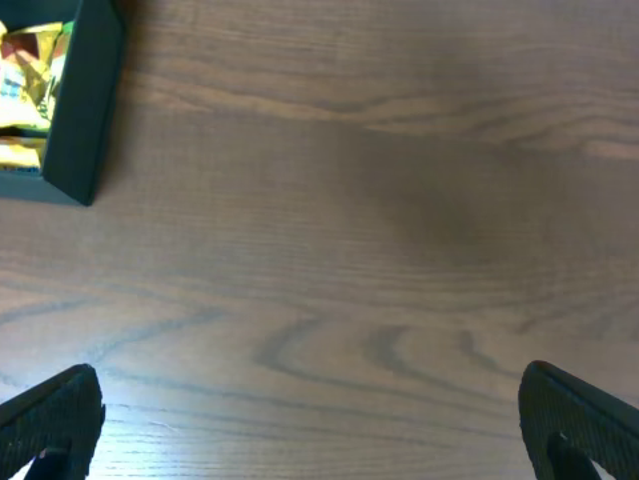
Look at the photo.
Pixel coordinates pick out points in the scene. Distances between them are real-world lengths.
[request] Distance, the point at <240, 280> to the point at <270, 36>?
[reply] ~0.24 m.
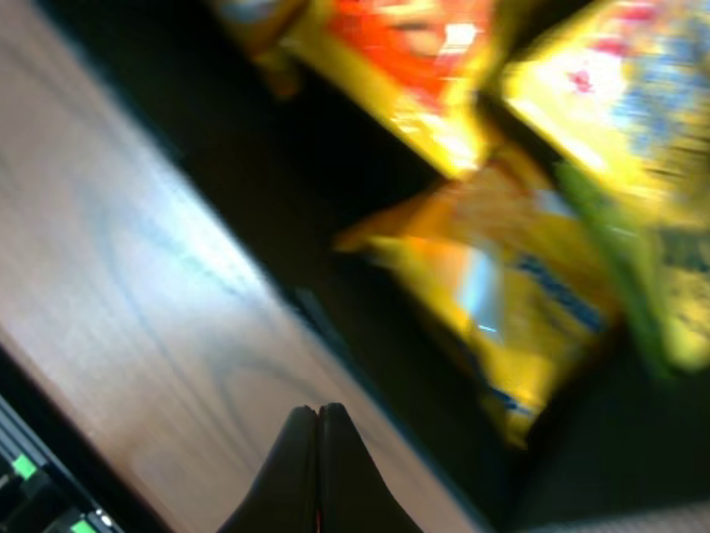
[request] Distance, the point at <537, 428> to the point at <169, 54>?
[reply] ~0.14 m.
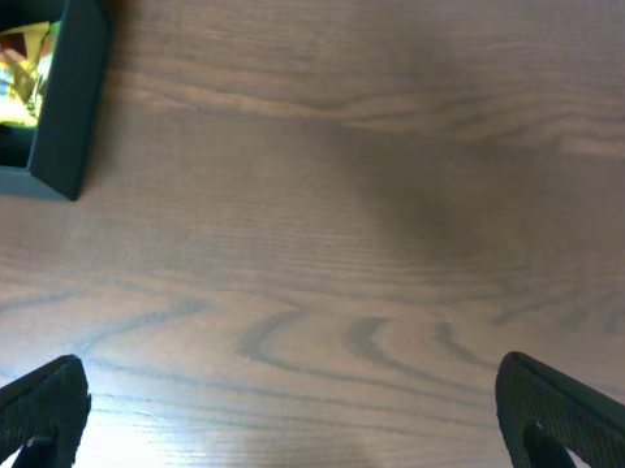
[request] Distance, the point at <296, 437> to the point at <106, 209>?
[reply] ~0.25 m.
